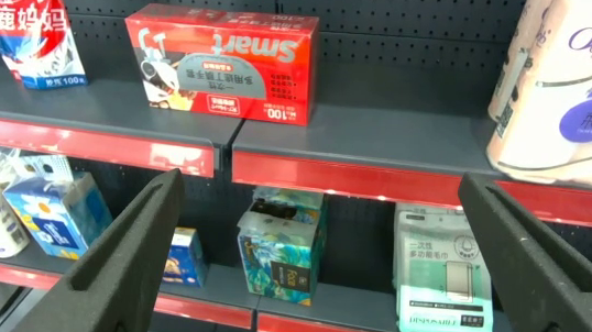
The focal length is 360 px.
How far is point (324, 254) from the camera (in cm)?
80.0
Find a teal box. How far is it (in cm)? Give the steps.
Location: (61, 209)
Endpoints: (29, 232), (96, 185)
Apparent size = √((96 - 29)² + (232 - 185)²) = 82 px
Real size ≈ 16.0 cm
Depth = focal length · real size / apparent size = 360 · 16.0 / 82 = 70.2 cm
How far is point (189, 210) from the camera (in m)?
0.868
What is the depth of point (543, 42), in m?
0.341
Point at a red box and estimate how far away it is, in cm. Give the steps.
Location: (227, 62)
Endpoints: (137, 57), (314, 71)
Apparent size = √((314 - 137)² + (71 - 57)²) = 178 px
Real size ≈ 23.0 cm
Depth = focal length · real size / apparent size = 360 · 23.0 / 178 = 46.5 cm
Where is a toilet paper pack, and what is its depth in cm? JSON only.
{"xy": [569, 137], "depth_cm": 36.8}
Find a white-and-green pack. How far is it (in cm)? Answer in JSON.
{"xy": [442, 276], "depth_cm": 68.7}
